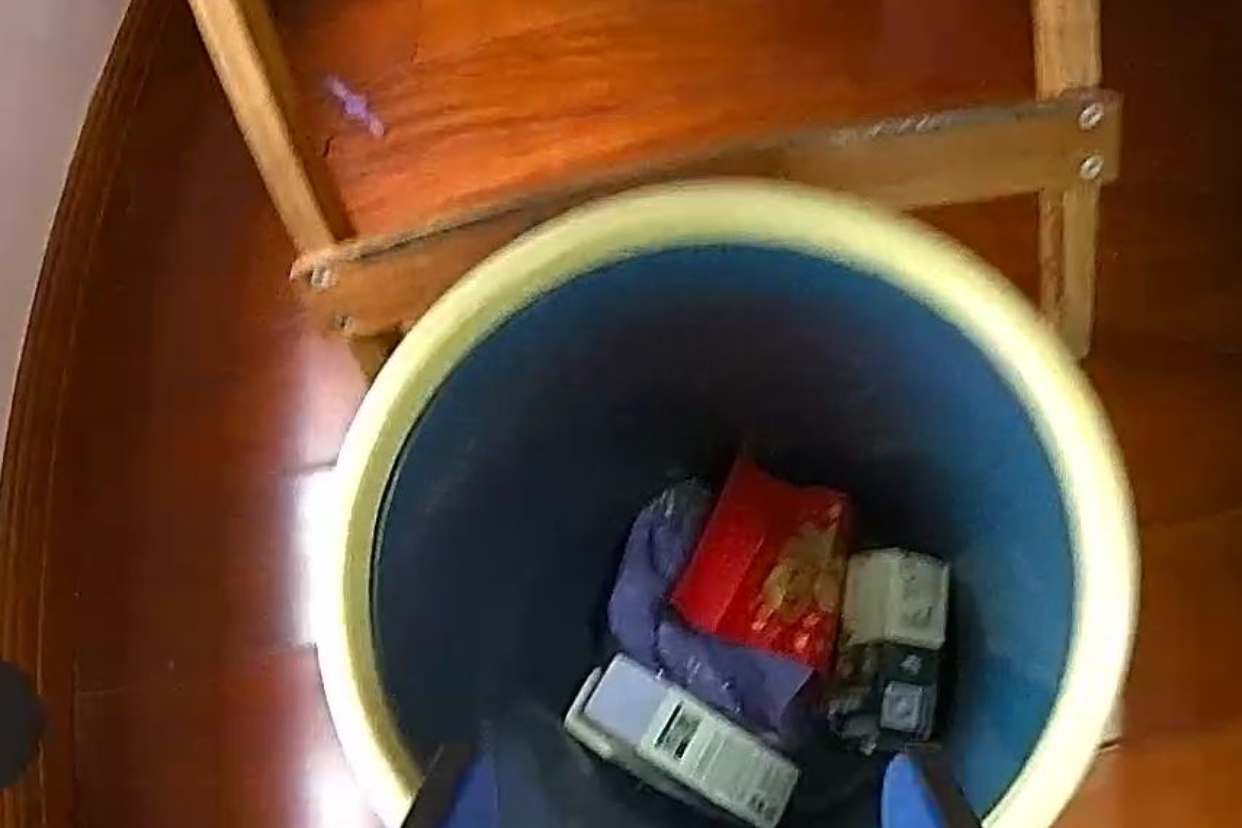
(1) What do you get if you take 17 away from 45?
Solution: Taking 17 away from 45 leaves 28.
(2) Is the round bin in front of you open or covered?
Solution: The bin is open at the top, with no lid over it.
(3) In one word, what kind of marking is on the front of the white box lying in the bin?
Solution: Printing
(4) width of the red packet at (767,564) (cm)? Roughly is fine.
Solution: about 8 cm
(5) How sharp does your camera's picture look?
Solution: Somewhat blurry and smeared
